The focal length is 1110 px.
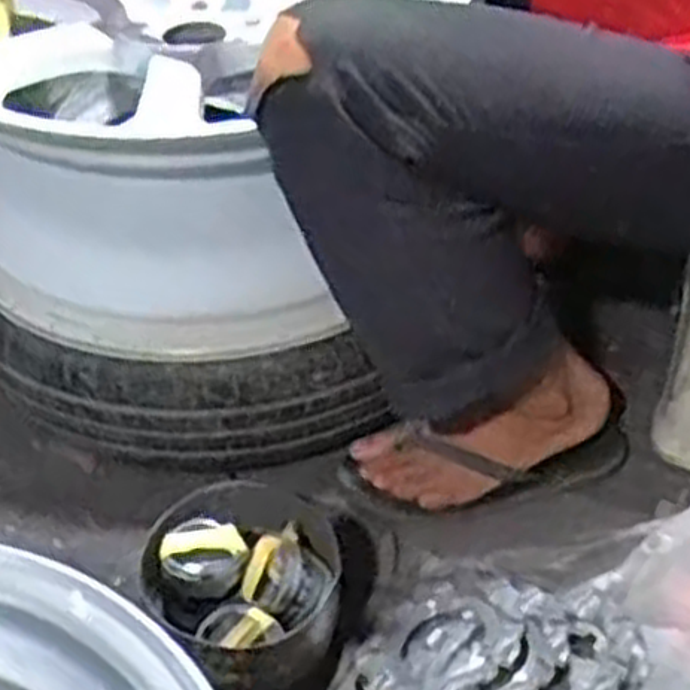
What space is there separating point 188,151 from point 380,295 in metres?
0.169

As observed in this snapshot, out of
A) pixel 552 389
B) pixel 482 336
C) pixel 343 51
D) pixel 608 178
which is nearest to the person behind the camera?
pixel 343 51

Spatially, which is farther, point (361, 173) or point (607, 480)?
point (607, 480)

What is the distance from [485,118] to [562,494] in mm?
393

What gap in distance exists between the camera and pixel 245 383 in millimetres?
935

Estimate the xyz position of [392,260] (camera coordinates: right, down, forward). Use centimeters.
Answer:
(3.3, -5.9, 76.8)

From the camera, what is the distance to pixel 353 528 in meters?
0.955

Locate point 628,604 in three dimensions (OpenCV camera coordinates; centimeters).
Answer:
(20.8, 19.1, 79.7)

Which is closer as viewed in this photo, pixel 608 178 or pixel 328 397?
pixel 608 178

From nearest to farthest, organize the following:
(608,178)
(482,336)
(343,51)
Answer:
(343,51) → (608,178) → (482,336)

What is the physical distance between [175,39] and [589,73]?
1.371ft

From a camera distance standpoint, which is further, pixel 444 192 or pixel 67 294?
pixel 67 294

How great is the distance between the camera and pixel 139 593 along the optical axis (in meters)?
0.877

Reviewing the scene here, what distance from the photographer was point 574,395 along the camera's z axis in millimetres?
933

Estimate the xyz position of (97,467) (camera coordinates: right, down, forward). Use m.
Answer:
(-0.222, 0.110, 1.006)

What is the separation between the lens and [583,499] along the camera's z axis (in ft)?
3.159

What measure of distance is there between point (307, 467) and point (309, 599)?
167mm

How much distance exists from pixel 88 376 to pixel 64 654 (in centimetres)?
48.4

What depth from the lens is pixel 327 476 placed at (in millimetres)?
977

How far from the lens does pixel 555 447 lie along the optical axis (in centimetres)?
95.7

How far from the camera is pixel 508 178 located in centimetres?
73.1

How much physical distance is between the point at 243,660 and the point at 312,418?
0.239 m

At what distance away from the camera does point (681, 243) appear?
0.825 metres
